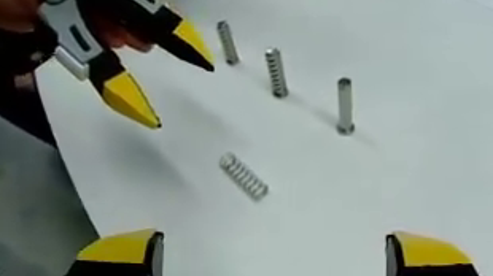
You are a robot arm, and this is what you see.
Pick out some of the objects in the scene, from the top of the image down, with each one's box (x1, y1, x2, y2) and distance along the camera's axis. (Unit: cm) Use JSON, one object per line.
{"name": "metal cylinder", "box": [216, 21, 239, 65], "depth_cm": 40.8}
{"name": "metal cylinder", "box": [266, 48, 288, 98], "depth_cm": 32.5}
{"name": "metal cylinder", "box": [337, 78, 355, 135], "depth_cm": 29.5}
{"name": "metal spring", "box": [219, 152, 269, 200], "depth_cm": 27.8}

